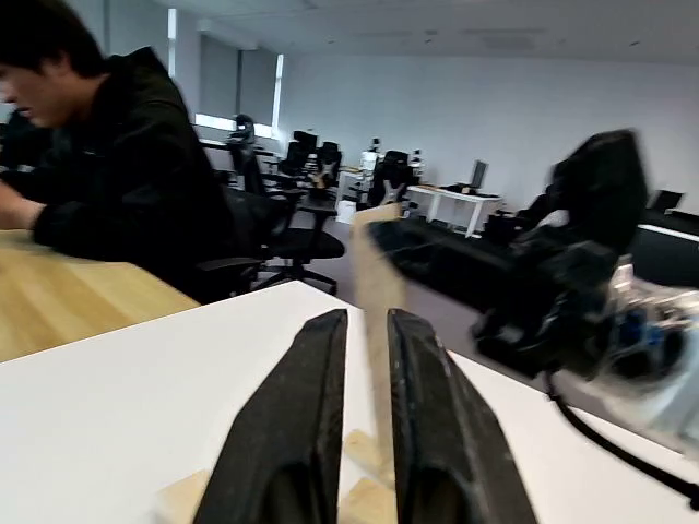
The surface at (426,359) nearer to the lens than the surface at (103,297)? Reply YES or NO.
YES.
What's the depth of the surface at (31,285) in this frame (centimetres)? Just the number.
50.6
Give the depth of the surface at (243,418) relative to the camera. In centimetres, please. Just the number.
6.1
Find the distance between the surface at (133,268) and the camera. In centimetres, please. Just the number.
63.7
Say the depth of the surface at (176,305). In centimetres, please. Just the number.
53.1
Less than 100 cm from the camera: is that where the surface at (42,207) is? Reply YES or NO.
YES.
